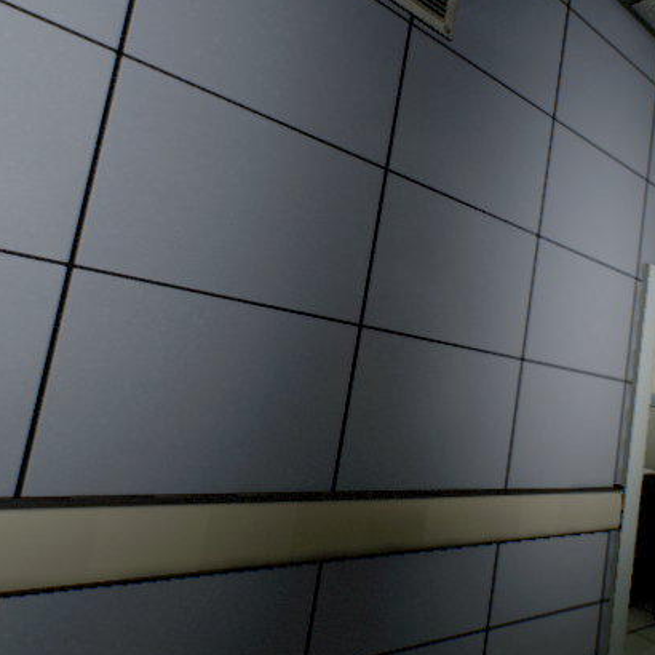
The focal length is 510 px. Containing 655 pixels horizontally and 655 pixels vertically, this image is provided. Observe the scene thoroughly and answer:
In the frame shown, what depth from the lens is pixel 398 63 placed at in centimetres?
154

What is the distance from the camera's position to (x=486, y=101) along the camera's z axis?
1.79 meters

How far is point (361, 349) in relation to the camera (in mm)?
1550

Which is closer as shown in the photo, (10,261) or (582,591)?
(10,261)

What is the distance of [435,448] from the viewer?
177 centimetres

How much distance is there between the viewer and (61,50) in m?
1.00

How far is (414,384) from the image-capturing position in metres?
1.69

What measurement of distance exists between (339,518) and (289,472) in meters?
0.20

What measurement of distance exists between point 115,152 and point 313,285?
615 millimetres

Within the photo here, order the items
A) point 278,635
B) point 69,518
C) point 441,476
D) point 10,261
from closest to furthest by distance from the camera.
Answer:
point 10,261
point 69,518
point 278,635
point 441,476

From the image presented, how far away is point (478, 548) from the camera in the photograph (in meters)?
1.94

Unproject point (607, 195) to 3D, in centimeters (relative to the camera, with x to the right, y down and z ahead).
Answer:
(125, -60, 231)

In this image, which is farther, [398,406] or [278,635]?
[398,406]

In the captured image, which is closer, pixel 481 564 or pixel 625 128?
pixel 481 564

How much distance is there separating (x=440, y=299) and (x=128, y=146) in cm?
108

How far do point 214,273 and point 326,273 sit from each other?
34 cm

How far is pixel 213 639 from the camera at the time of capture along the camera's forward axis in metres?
1.35

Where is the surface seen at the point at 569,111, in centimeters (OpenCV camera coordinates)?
(100, -91, 210)

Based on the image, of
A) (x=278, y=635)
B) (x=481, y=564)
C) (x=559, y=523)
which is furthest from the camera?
(x=559, y=523)

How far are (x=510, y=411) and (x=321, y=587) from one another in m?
0.94

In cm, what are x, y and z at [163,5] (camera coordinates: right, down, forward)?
(-38, -76, 111)

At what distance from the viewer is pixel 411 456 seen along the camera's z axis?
1709 mm

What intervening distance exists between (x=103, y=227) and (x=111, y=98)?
29 centimetres
